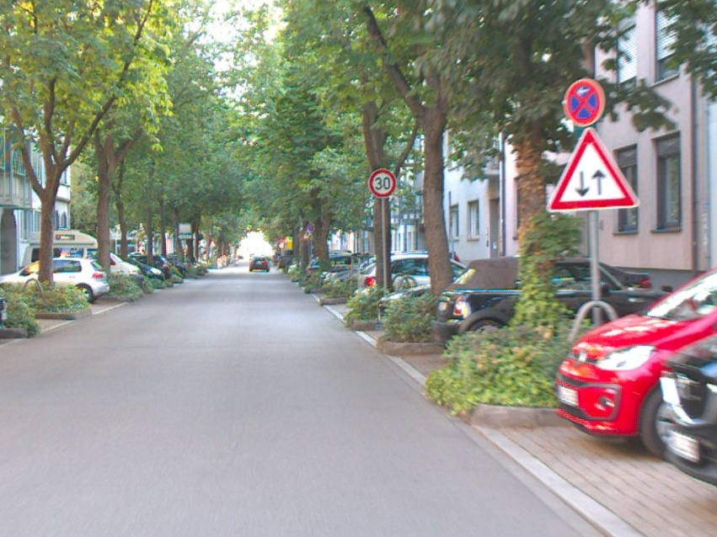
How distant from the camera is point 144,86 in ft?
115

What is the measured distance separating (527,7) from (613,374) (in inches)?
149

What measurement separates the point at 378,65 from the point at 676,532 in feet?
59.5

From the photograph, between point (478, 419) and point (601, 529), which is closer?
point (601, 529)

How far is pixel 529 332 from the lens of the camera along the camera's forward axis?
44.7 feet

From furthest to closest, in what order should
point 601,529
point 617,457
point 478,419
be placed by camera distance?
1. point 478,419
2. point 617,457
3. point 601,529

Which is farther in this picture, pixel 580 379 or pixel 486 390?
pixel 486 390

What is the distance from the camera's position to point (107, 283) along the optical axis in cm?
4599

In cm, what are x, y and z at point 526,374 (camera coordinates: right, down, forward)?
(152, 92, 1252)

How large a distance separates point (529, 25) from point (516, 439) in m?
4.14

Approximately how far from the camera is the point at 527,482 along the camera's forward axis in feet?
30.4

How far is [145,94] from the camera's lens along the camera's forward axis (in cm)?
3747

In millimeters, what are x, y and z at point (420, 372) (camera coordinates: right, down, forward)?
(806, 1287, 17860)

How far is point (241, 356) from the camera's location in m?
20.3

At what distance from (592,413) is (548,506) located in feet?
6.68

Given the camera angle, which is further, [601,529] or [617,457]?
[617,457]

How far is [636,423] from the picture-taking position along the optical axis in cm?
1007

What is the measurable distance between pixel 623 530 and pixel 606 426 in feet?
8.41

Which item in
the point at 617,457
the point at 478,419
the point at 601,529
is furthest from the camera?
the point at 478,419

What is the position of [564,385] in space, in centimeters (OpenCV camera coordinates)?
(163, 88, 1092)

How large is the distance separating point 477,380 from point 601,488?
3.85 m

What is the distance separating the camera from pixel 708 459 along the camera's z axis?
7917 mm

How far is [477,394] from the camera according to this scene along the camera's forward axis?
1260 centimetres
